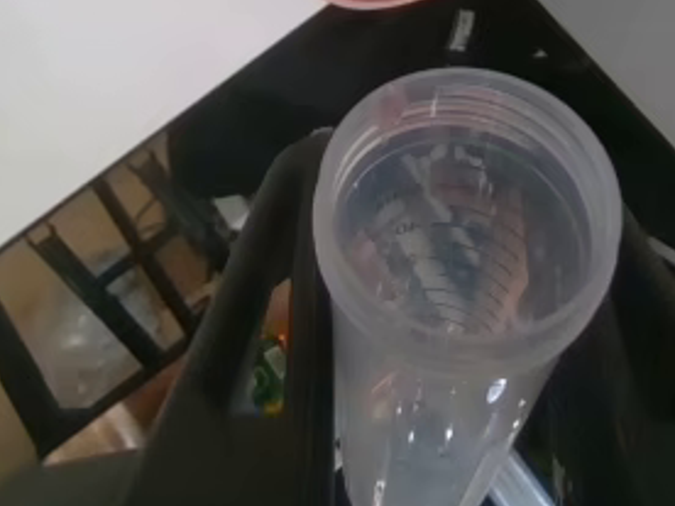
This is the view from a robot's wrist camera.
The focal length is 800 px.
camera range to the point at [99, 91]	32 cm
camera range to the point at [123, 20]	29 cm
camera range to the point at [206, 57]	35 cm
camera range to the point at [199, 86]	37 cm
camera range to the point at [160, 485]	7 cm
camera range to the point at [45, 25]	27 cm
the point at [666, 57] z distance from camera	55 cm
straight-line distance the point at [123, 20] to the point at [99, 91]	4 cm
